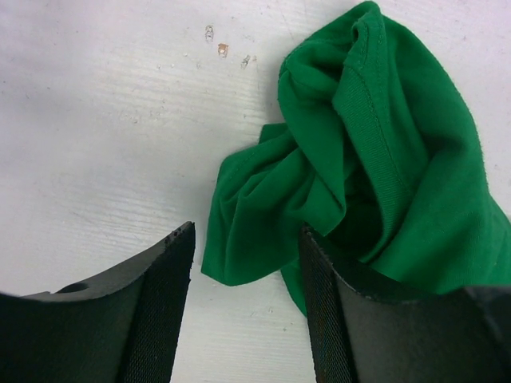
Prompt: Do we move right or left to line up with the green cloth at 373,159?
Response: right

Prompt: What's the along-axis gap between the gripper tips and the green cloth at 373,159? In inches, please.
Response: 1.1

